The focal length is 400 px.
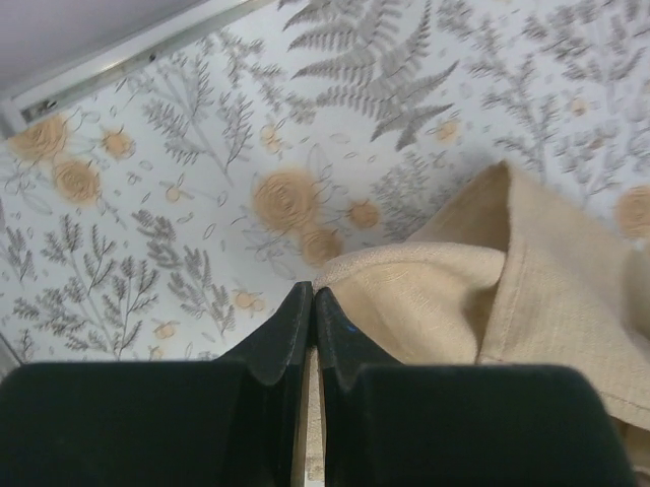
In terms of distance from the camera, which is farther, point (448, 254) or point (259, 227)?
point (259, 227)

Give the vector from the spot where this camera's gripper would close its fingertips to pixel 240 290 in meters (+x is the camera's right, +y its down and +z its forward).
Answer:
(-0.054, 0.013, 0.140)

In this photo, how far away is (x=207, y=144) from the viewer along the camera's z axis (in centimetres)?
26.9

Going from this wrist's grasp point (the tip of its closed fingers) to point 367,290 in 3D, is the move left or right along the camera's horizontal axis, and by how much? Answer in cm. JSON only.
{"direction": "right", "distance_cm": 2.3}

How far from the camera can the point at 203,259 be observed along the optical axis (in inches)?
11.13

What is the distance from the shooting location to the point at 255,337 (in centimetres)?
9.4

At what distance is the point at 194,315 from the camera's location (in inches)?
11.42

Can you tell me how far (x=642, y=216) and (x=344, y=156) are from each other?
232mm

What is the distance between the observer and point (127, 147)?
266 millimetres

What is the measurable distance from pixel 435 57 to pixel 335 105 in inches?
2.94

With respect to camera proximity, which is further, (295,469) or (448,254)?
(448,254)

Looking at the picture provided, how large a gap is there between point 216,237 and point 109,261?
78 millimetres

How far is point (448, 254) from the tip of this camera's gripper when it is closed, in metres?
0.072

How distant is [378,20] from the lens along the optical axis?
26.1cm

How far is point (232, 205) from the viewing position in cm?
27.7

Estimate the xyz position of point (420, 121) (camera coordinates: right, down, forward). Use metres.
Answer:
(0.072, -0.087, 0.274)

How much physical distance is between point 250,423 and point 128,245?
0.271 m

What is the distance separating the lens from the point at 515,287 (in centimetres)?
21.2

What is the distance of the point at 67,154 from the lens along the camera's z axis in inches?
10.39

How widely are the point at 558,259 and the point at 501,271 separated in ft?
0.140

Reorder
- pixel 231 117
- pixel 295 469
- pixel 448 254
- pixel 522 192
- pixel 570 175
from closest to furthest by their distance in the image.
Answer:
pixel 295 469, pixel 448 254, pixel 522 192, pixel 231 117, pixel 570 175

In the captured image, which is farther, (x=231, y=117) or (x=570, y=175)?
(x=570, y=175)

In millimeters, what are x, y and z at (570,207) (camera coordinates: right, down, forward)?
(164, -26, 256)

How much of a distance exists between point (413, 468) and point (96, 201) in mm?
293

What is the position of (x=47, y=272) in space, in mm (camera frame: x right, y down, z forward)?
(-190, 18, 277)

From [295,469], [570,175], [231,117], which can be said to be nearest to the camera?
[295,469]

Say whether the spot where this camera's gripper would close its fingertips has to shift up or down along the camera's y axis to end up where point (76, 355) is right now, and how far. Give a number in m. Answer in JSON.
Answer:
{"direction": "down", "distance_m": 0.062}
